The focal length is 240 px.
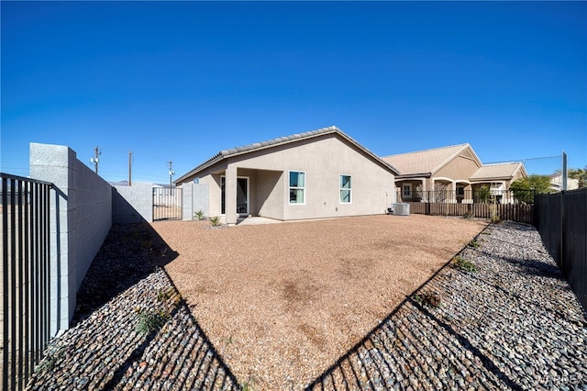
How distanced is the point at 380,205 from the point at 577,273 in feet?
41.9

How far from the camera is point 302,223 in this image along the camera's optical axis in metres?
11.7

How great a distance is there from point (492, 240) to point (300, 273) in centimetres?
743

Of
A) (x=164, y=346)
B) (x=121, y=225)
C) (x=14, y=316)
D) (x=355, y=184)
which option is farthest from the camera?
(x=355, y=184)

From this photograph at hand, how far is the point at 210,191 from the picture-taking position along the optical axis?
48.1 feet

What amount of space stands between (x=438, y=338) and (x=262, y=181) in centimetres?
1166

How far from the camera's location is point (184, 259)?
5.68 m

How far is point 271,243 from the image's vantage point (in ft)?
24.5

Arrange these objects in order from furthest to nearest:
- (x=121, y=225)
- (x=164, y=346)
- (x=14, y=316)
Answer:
(x=121, y=225), (x=164, y=346), (x=14, y=316)

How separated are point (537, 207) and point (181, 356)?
615 inches

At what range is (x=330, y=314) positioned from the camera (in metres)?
3.25

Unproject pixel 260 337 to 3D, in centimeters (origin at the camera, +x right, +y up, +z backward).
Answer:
(-37, -161, -275)

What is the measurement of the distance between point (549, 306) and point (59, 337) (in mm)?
6426

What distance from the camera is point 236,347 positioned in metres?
2.56

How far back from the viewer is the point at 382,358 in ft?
7.93

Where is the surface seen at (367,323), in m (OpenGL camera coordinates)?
(0.93, -1.60, -3.04)

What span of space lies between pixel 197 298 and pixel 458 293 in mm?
4159

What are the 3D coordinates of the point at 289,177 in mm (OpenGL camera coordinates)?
(-208, 901, -12211)

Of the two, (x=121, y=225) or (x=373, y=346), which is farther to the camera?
(x=121, y=225)

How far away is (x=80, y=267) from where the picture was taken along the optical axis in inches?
144

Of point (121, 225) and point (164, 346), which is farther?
point (121, 225)

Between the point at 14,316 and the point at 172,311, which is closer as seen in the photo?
the point at 14,316

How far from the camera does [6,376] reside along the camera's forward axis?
1780 millimetres
